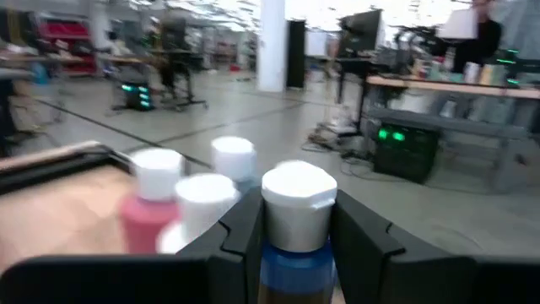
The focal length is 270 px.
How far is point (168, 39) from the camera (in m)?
4.16
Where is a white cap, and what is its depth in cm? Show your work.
Pixel: (156, 163)
Edges: (156, 149), (156, 200)
Size in the image = 200 - 149 = 51 px
Actual size: about 3.1 cm
Depth = focal length * actual size / size in the image = 270 * 3.1 / 51 = 16.4 cm
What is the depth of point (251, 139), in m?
3.40
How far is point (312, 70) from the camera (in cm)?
624.1
